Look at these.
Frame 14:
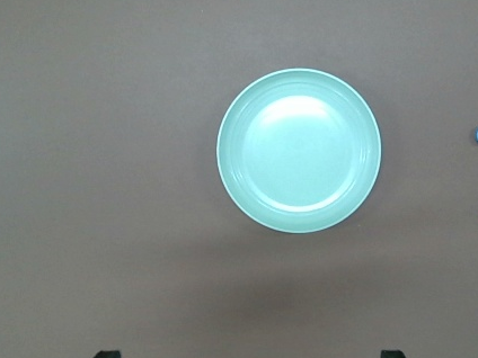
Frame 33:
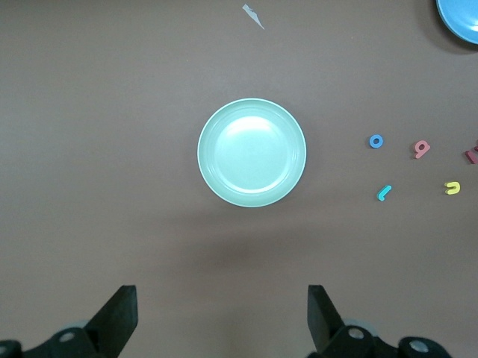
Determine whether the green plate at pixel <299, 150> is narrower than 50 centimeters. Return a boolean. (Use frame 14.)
true
